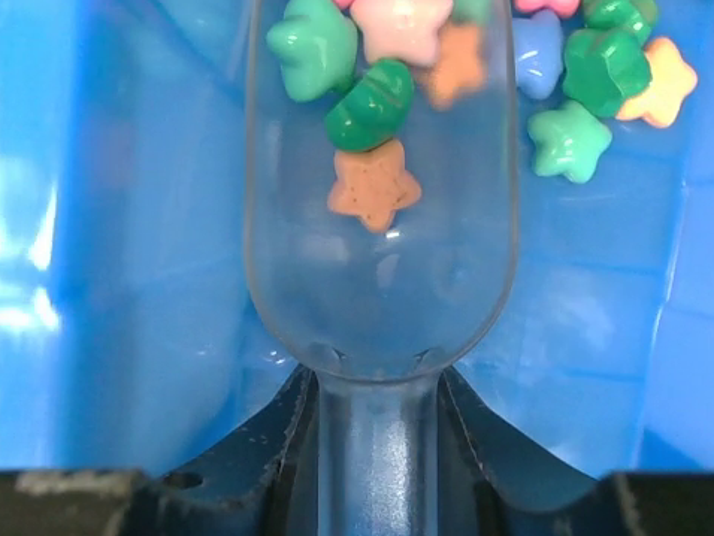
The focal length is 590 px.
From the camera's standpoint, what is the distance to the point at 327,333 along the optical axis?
0.128 meters

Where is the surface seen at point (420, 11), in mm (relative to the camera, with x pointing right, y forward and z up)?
(14, 132, 57)

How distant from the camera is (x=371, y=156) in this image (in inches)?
5.32

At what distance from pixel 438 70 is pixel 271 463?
9.5 cm

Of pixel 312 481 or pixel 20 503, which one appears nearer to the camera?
pixel 20 503

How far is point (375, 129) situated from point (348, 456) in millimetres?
71

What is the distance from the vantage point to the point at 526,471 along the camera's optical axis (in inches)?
3.02

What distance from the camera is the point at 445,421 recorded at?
0.104m

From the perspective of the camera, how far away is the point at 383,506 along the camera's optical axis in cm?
11.7

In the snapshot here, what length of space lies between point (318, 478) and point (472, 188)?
7.2cm

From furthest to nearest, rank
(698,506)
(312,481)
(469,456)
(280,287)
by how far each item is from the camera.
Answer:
(280,287) → (312,481) → (469,456) → (698,506)

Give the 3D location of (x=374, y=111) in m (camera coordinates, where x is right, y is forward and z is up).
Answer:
(0.004, 0.130, 0.034)

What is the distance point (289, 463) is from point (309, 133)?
7.7 cm

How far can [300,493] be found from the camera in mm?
92

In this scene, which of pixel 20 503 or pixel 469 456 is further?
pixel 469 456

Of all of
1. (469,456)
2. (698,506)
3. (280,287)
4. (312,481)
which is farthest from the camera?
(280,287)

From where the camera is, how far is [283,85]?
0.439 ft

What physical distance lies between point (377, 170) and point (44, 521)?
0.110 meters

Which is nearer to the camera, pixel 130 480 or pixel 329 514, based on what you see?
pixel 130 480

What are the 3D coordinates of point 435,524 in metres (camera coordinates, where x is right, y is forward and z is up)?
(0.017, 0.124, -0.056)

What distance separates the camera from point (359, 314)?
0.428 feet

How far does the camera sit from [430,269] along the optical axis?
5.23 inches

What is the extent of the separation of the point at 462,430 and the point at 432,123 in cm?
7.3
